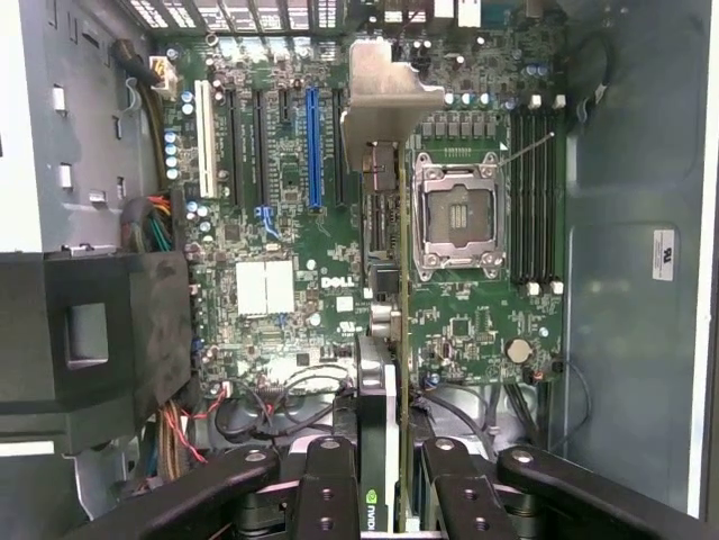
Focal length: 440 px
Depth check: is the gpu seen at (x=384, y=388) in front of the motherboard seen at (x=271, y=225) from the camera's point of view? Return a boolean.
True
